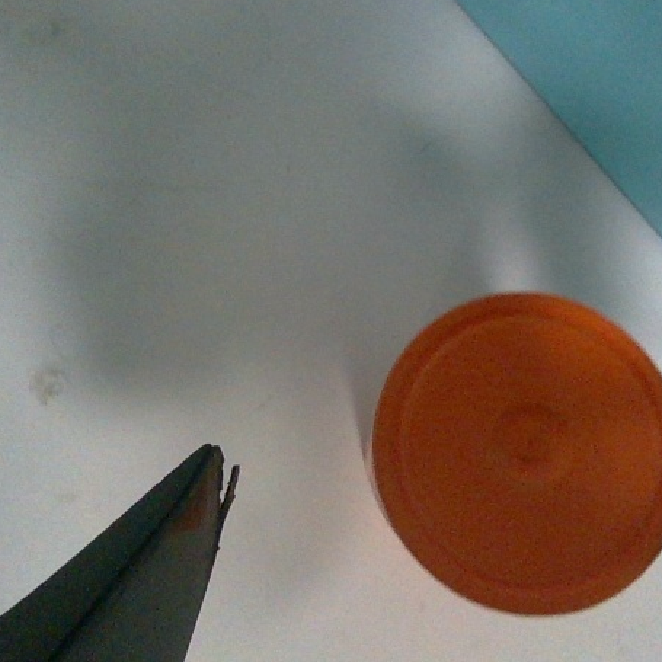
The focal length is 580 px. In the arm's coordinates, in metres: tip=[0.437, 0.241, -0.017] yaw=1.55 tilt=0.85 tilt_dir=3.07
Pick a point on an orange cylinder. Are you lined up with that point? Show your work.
Orange cylinder: pixel (528, 466)
Going straight down, the gripper lands at: (433, 449)
Gap right in the image: about 0.012 m
Gap up in the image: about -0.004 m
Image right, in the arm's axes = (cos(yaw), sin(yaw)) = (cos(1.55), sin(1.55)) = (0.021, 1.000)
Image up, in the arm's axes = (-sin(yaw), cos(yaw)) = (-1.000, 0.021)
Move = gap right * image right + gap up * image up = 0.012 * (0.021, 1.000) + (-0.004) * (-1.000, 0.021) = (0.004, 0.012) m
Goal = tip + move = (0.437, 0.241) + (0.004, 0.012) = (0.441, 0.253) m
Length of the move = sqrt(0.004^2 + 0.012^2) = 0.013 m
Lined up (within 0.02 m)? 0.013 < 0.02, so yes
